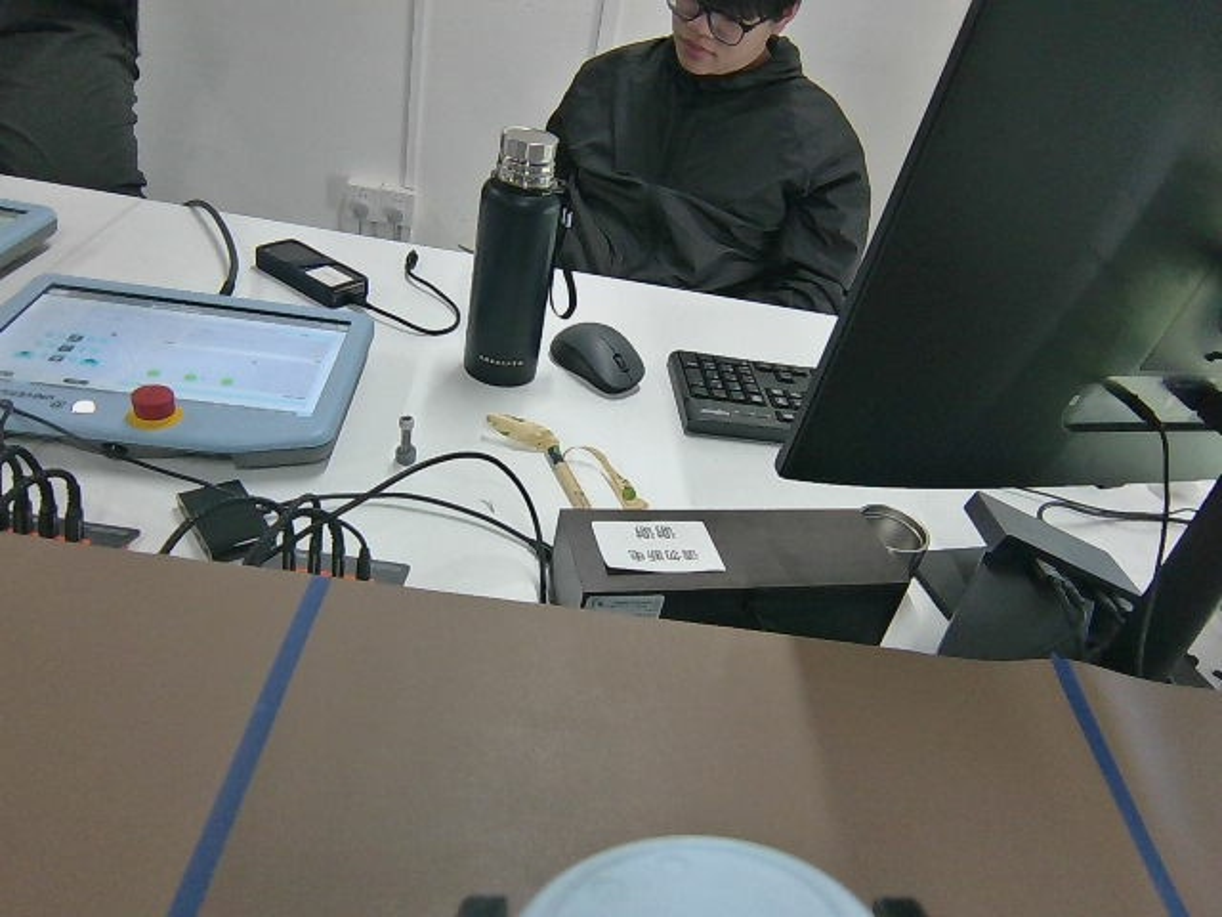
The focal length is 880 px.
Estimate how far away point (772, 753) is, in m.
0.41
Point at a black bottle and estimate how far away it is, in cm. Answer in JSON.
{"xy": [510, 258], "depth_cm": 76.0}
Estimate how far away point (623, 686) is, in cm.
42.2
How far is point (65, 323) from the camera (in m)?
0.73
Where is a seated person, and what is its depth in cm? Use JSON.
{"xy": [718, 136], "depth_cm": 133.3}
